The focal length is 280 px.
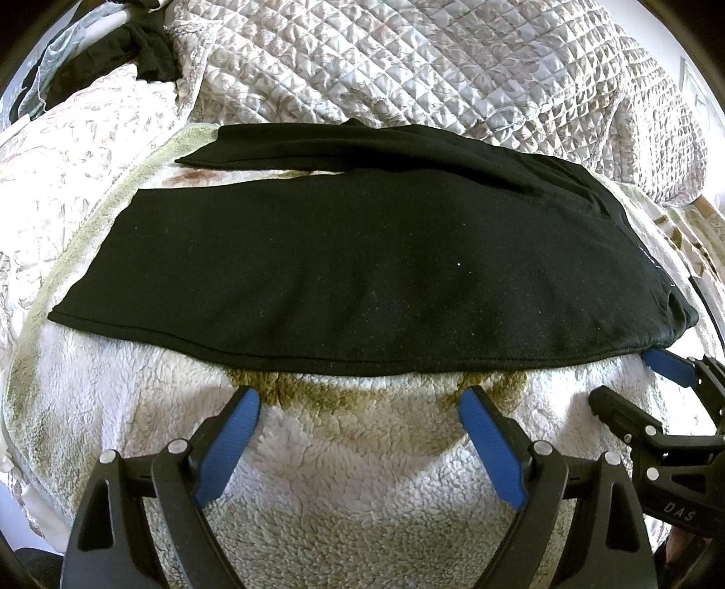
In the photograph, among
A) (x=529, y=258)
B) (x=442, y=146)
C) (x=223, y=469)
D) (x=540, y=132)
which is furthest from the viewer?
(x=540, y=132)

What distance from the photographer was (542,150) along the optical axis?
0.373m

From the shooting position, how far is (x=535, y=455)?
60 mm

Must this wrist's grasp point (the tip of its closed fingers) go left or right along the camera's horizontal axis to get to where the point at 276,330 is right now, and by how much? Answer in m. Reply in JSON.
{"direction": "left", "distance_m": 0.038}

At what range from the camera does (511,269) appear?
5.97 inches

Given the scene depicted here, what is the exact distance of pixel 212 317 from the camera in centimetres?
12.6

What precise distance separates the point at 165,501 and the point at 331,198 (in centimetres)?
20.5

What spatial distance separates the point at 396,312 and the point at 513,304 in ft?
0.216

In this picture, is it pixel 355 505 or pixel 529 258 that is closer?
pixel 355 505

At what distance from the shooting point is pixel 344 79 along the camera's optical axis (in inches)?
12.17

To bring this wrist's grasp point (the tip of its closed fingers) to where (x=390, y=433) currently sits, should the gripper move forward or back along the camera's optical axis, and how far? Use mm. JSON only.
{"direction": "back", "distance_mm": 29}

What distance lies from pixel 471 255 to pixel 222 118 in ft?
1.453

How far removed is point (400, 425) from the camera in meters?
0.104

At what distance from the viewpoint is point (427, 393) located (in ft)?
0.371

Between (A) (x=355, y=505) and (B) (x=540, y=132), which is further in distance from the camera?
(B) (x=540, y=132)

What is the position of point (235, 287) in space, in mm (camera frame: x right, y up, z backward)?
(-66, 12, -139)

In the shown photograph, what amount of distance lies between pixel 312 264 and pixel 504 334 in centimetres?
10.9

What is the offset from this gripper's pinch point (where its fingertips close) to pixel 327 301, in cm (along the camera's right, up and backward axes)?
(-1.5, 3.9, -0.7)

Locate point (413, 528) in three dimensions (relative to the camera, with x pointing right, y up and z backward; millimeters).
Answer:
(20, -78, -76)

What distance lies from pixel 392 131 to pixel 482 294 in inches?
8.37

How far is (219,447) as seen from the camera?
0.233 feet

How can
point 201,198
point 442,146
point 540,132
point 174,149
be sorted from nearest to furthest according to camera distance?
1. point 201,198
2. point 442,146
3. point 174,149
4. point 540,132

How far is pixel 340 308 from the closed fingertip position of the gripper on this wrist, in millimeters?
37

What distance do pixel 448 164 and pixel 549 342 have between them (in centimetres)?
18.7

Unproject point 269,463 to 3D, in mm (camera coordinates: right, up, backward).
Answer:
(-33, -58, -90)

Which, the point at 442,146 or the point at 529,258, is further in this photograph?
the point at 442,146

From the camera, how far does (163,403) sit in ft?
0.319
